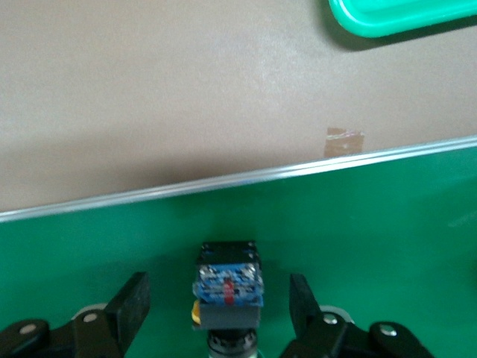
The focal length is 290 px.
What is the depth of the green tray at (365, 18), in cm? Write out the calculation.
Physical size ≈ 7.9 cm
Edges: (336, 18), (458, 18)
Size in the image = 458 - 336 = 122 px
Depth = focal length * physical size / size in the image = 290 * 7.9 / 122 = 18.8 cm
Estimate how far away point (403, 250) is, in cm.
16.8
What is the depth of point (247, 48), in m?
0.211
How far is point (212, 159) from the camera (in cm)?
22.9
